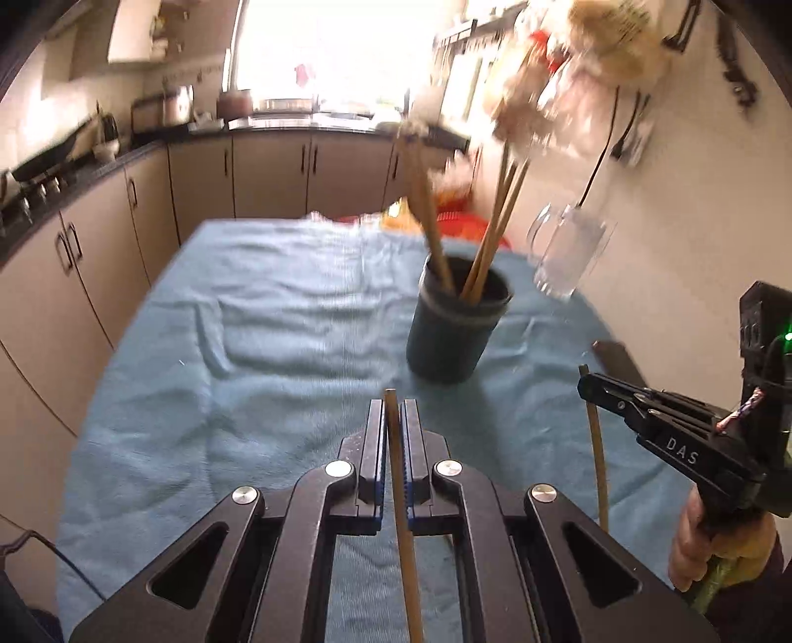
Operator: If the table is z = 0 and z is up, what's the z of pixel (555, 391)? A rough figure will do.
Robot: 0.00 m.
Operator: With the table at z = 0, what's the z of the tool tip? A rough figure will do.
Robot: 0.12 m.
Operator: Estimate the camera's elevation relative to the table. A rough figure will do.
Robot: 0.23 m.
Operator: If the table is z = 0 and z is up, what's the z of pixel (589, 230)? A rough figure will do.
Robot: 0.13 m.
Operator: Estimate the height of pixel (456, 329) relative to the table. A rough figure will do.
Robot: 0.07 m.
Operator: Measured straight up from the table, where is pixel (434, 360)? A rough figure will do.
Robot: 0.03 m.
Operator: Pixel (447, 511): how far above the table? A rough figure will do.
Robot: 0.15 m.
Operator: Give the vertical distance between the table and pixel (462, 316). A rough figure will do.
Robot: 0.08 m.
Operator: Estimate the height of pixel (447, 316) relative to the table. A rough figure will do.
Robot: 0.08 m.
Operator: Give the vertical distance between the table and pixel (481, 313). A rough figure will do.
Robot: 0.09 m.
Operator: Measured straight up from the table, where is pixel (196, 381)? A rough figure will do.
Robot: 0.00 m.
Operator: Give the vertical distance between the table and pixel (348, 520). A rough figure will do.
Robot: 0.14 m.
